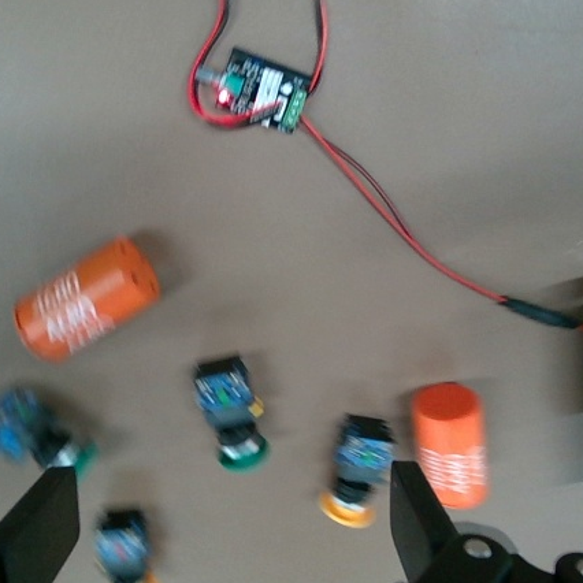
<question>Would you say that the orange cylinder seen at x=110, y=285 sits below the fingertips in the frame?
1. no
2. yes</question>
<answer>1</answer>
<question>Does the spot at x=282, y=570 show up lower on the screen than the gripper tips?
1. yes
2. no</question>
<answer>1</answer>
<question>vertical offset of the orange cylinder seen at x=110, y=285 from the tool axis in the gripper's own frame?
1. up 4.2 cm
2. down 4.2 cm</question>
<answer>1</answer>
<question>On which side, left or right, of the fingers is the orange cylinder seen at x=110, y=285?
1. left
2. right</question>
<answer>1</answer>
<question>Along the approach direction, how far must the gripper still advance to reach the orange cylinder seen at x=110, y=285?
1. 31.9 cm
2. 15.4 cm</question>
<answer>2</answer>
